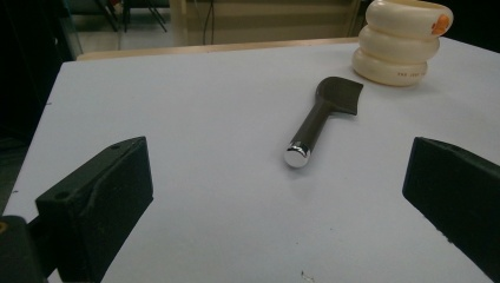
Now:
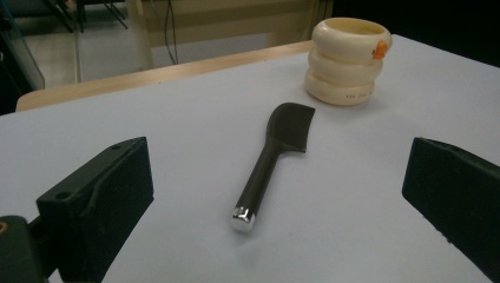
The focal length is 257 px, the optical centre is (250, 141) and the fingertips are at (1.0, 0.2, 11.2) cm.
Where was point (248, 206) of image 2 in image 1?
[304, 142]
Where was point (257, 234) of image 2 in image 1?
[310, 173]
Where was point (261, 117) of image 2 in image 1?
[307, 86]
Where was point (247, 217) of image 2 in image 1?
[303, 151]
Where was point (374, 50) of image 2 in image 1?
[434, 23]
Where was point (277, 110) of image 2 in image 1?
[325, 80]
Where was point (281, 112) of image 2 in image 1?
[329, 81]
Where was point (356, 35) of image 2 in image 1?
[416, 8]
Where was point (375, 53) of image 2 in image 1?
[435, 27]
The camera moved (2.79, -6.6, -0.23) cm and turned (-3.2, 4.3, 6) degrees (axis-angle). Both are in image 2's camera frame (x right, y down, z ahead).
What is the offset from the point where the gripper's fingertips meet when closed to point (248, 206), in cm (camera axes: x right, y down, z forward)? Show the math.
Match in image 1: (304, 142)
Lens distortion: small
Without the rotation = (304, 142) rotated by (3.2, -4.3, -6) degrees = (283, 123)
Shift in y = 123 - 206 = -83 px
Pixels from centre = 123 - 141 = -18 px
Depth = (focal length · move down - pixels from centre · move ahead) / shift = (257 · (-6.6) - (-18) · (-0.23)) / (-83) = (-1696.2 - 4.14) / (-83) = -1700.34 / (-83) = 20.5 cm
Right of the camera = (x - centre x) · depth / focal length = (248 - 250) · 20.5 / 257 = -0.2 cm
Down from the camera = (y - centre y) · depth / focal length = (206 - 141) · 20.5 / 257 = 5.2 cm
From the fingertips = (right, down, depth) - fingertips = (-0.2, 5.2, 20.5) - (1.0, 0.2, 11.2) = (-1.2, 5.0, 9.3) cm
Is that point where the fingertips would close? no
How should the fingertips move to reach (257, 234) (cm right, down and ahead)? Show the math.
Match in image 1: (310, 173)
Lens distortion: small
Without the rotation = (310, 173) rotated by (3.2, -4.3, -6) degrees = (292, 153)
Shift in y = 153 - 234 = -81 px
Pixels from centre = 153 - 141 = 12 px
Depth = (focal length · move down - pixels from centre · move ahead) / shift = (257 · (-6.6) - 12 · (-0.23)) / (-81) = (-1696.2 - (-2.76)) / (-81) = -1693.44 / (-81) = 20.9 cm
Right of the camera = (x - centre x) · depth / focal length = (257 - 250) · 20.9 / 257 = 0.6 cm
Down from the camera = (y - centre y) · depth / focal length = (234 - 141) · 20.9 / 257 = 7.6 cm
From the fingertips = (right, down, depth) - fingertips = (0.6, 7.6, 20.9) - (1.0, 0.2, 11.2) = (-0.4, 7.4, 9.7) cm
Is that point where the fingertips would close? no
